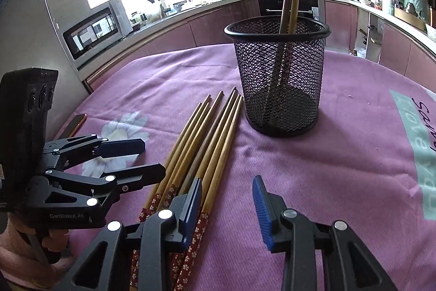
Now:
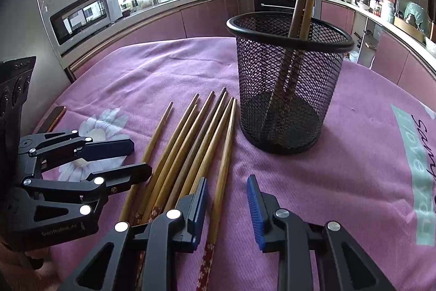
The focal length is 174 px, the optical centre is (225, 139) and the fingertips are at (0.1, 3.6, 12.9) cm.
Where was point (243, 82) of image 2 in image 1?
[244, 79]
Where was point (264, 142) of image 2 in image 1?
[266, 127]
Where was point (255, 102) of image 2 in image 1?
[257, 94]
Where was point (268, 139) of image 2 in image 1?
[269, 123]
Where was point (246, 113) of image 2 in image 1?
[249, 105]
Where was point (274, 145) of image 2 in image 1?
[275, 128]
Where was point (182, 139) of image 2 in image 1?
[195, 132]
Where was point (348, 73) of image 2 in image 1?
[345, 65]
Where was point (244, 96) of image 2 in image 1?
[247, 91]
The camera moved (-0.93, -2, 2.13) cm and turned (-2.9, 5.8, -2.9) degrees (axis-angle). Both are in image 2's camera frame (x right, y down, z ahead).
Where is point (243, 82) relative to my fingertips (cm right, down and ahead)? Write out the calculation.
Match in image 1: (244, 79)
Lens distortion: too large to triangulate
Estimated depth ≈ 11.9 cm
Right of the camera ≈ 1.3 cm
Down from the camera ≈ -4.1 cm
Offset = (right, down, depth) - fingertips = (1.3, -4.1, 11.9) - (0.1, 3.6, 12.9) = (1.2, -7.7, -1.0) cm
If I closed now, would that point be between the fingertips? no
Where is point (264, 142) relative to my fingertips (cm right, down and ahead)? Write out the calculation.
Match in image 1: (266, 127)
Lens distortion: small
Without the rotation = (266, 127) rotated by (2.9, -5.8, 2.9) degrees = (249, 120)
Shift in y = 120 - 142 = -22 px
Pixels from centre = 120 - 139 = -19 px
Depth = (focal length * move down - pixels from centre * move ahead) / shift = (174 * (-2) - (-19) * 2.13) / (-22) = (-348 - (-40.47)) / (-22) = -307.53 / (-22) = 14.0 cm
Right of the camera = (x - centre x) * depth / focal length = (264 - 225) * 14.0 / 174 = 3.1 cm
Down from the camera = (y - centre y) * depth / focal length = (142 - 139) * 14.0 / 174 = 0.2 cm
Offset = (right, down, depth) - fingertips = (3.1, 0.2, 14.0) - (0.1, 3.6, 12.9) = (3.0, -3.4, 1.1) cm
If I closed now, would that point be between the fingertips? no
